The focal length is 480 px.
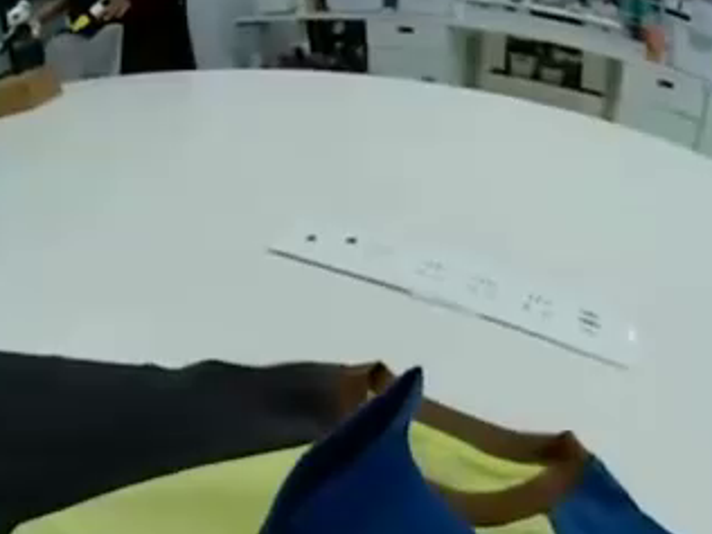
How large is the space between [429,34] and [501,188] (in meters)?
1.810

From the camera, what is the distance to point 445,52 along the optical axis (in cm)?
202.9

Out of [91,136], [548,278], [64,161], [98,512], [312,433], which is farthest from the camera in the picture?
[91,136]

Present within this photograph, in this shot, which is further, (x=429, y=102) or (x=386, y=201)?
(x=429, y=102)

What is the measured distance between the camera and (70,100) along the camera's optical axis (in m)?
0.984

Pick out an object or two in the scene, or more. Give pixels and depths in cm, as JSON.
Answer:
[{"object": "grey sleeve", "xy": [66, 422], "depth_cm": 23.7}, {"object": "pale marked strip", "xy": [460, 287], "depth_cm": 35.3}, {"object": "cardboard box", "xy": [10, 95], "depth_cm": 95.1}]

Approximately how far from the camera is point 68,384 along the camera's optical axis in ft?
0.861

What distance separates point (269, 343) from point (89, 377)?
122 mm

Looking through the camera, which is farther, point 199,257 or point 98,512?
point 199,257

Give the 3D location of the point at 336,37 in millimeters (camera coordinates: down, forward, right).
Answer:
(-1257, 2412, -46)

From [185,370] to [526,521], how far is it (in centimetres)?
21.5

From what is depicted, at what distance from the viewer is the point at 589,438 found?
0.800 ft

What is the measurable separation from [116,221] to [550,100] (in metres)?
4.224

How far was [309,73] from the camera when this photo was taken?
0.943 m

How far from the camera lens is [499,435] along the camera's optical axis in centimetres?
23.7

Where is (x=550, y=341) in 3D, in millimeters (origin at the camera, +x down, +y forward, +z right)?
(46, 307, 136)

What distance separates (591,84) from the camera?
3944 mm

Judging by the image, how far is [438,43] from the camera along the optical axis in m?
2.010
